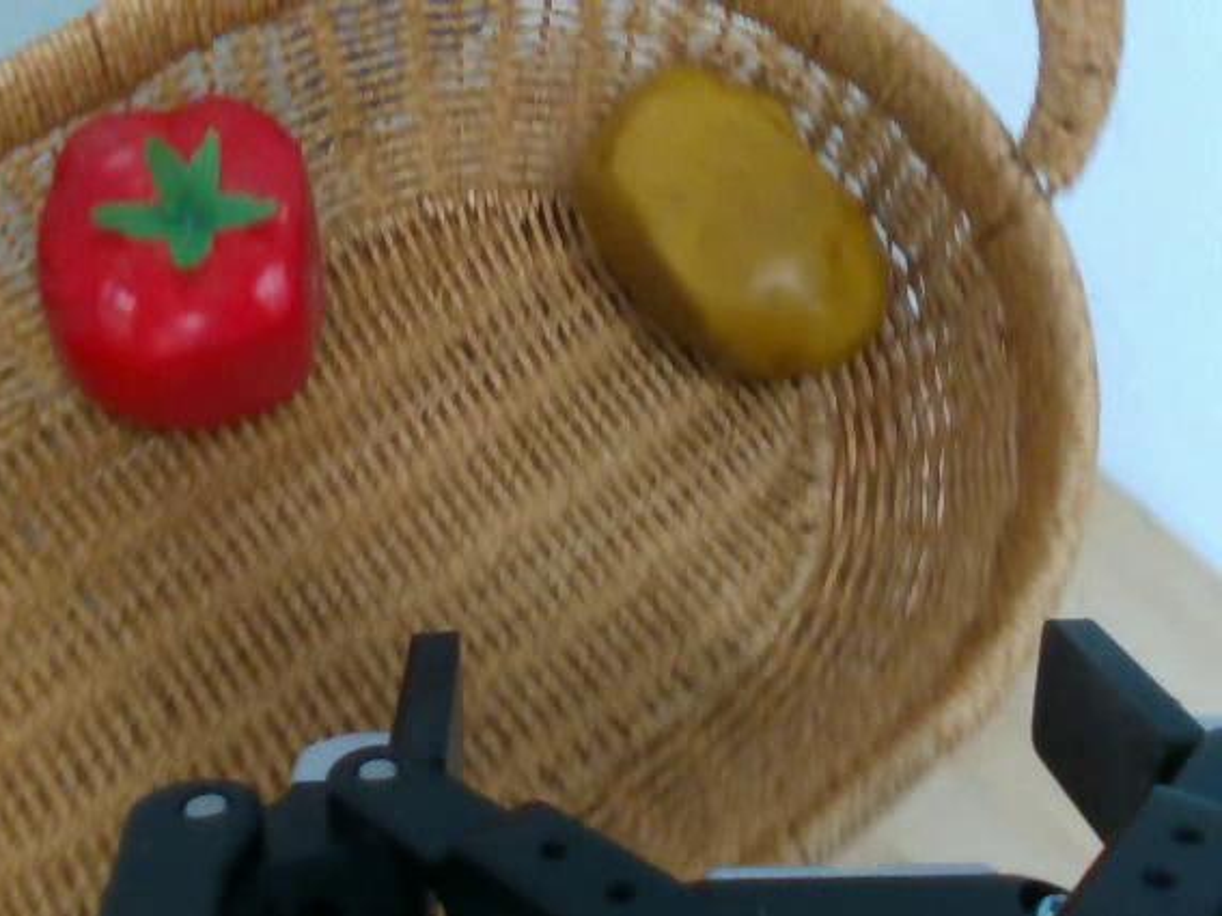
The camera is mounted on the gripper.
An arrow in the image starts at the tomato at [182, 259] and ends at the potato. Ignoring vertical movement, which way does it point, right or left? Answer: Right
Trimming a strip off just one side edge, which side, left or right, would you crop to cut out the tomato at [182, 259] but keep the potato? Answer: Left
